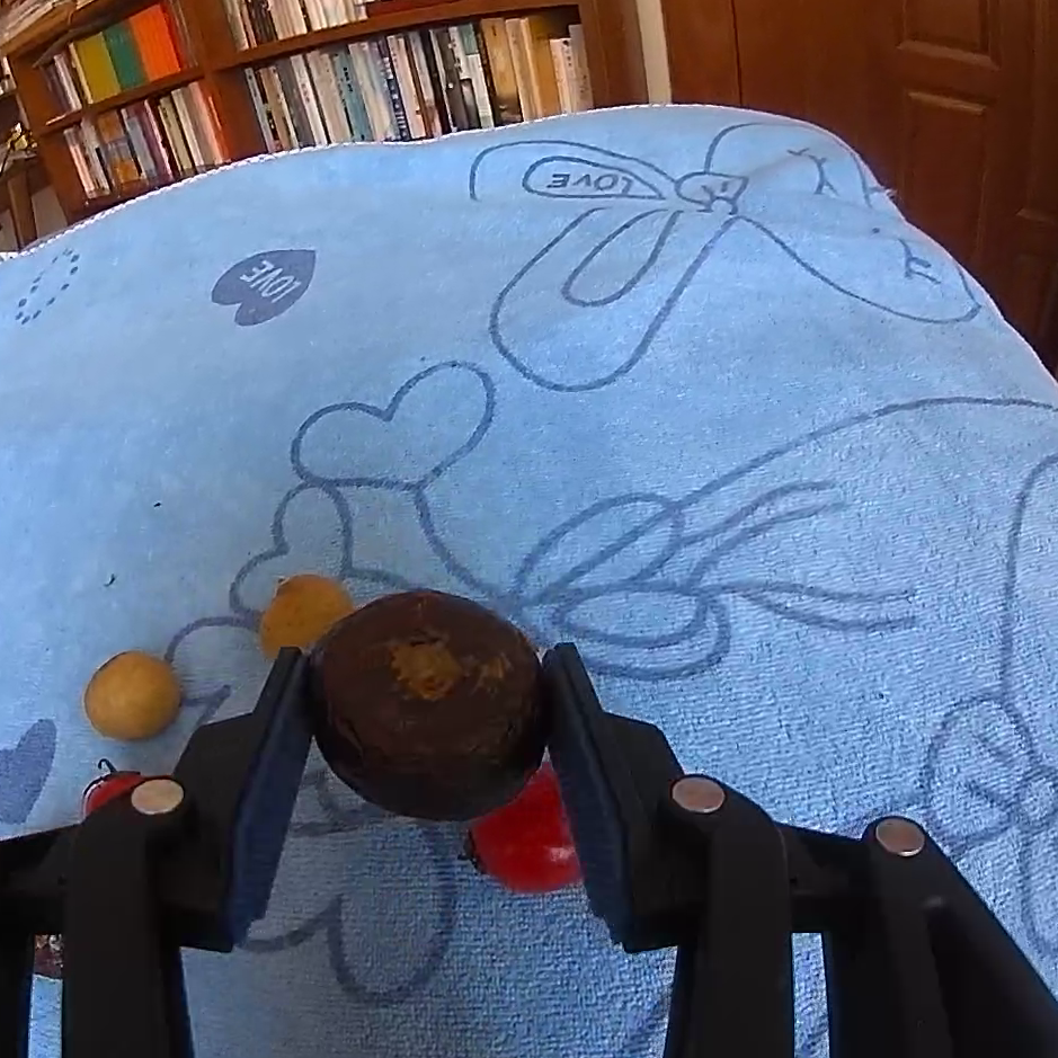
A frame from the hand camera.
Operator: Seen in the photo, is the blue cloth near (x=643, y=381) positioned left or right of the dark brown fruit near (x=430, y=721)?
Robot: right
Operator: Is the dark brown fruit near (x=430, y=721) narrow enough to be grasped by fingers that can open only to 5 centimetres?
Robot: yes
Operator: Is the dark brown fruit near (x=430, y=721) farther from or closer to the camera than the blue cloth near (x=643, y=381)? State which.
Robot: closer
Operator: Judging by depth from the camera, is the small red tomato near (x=518, y=844) closer or farther than the blue cloth near (x=643, y=381)?
Robot: closer
Operator: which way does the dark brown fruit near (x=430, y=721) move in the image to get to the blue cloth near (x=643, y=381), up or down?
Robot: up
Operator: In the image, to move the blue cloth near (x=643, y=381) to the small red tomato near (x=518, y=844), is the direction down or up?
Robot: down
